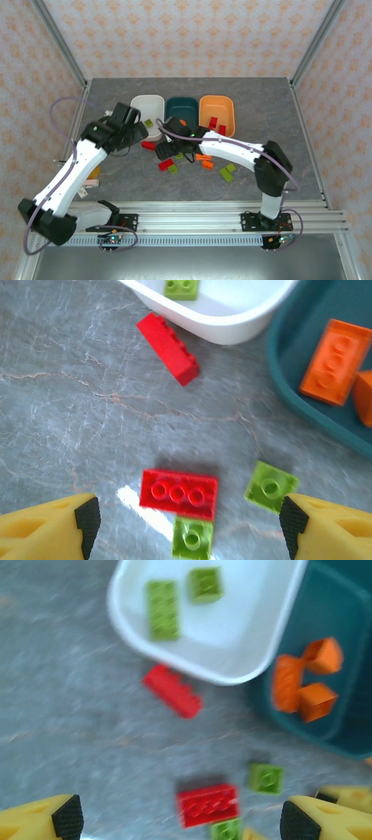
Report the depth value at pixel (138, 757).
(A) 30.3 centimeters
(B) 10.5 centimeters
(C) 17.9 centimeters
A
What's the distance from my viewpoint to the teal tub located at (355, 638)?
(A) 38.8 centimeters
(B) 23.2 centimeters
A
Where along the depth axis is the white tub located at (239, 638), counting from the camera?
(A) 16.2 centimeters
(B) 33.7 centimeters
B
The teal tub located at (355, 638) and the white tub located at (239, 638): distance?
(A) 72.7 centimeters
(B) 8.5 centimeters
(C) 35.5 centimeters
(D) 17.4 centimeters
D
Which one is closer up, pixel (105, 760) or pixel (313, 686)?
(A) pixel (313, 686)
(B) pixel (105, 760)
B
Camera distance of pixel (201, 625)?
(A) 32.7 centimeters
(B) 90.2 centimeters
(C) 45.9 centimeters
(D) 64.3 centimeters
A
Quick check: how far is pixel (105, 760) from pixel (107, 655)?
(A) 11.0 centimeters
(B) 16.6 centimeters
A
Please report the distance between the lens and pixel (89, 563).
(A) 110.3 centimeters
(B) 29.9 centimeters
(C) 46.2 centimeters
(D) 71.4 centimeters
B
